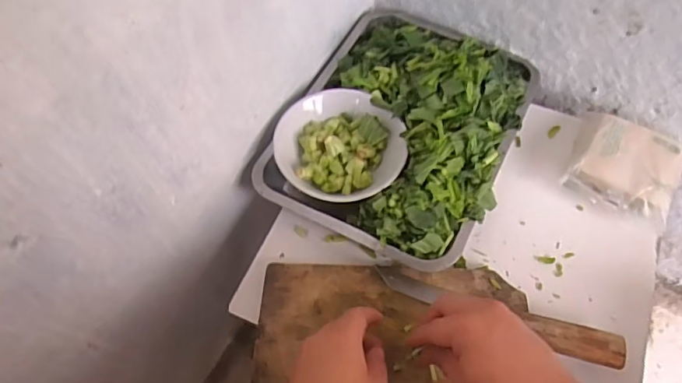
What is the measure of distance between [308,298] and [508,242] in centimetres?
23.9

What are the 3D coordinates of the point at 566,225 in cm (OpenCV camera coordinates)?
(26.4, 4.0, 58.1)

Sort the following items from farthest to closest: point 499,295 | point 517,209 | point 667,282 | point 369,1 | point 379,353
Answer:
point 667,282 > point 369,1 > point 517,209 > point 499,295 > point 379,353

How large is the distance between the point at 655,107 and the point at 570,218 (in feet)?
0.606

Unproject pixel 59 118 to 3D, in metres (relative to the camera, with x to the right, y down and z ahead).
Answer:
(-0.184, -0.048, 0.325)

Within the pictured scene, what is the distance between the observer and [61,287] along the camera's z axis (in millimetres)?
404

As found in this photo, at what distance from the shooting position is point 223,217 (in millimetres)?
620

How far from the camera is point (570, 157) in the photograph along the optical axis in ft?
2.051

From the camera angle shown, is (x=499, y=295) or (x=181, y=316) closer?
(x=499, y=295)

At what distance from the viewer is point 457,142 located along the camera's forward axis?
54.8 cm

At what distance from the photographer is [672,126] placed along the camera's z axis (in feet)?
2.039

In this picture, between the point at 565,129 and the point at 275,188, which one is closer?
the point at 275,188

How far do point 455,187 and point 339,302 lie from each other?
0.578 feet

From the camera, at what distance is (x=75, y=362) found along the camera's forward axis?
0.466 meters

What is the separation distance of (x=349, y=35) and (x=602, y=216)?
15.42 inches

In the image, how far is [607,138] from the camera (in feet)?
1.898

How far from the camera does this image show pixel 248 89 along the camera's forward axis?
20.41 inches

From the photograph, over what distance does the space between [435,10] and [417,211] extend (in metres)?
0.313

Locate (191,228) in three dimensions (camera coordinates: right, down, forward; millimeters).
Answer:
(-168, 42, 558)

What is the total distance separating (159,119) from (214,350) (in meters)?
0.515

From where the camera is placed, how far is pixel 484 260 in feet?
1.850

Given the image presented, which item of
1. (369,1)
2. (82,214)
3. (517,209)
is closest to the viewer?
(82,214)

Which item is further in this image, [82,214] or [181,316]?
[181,316]
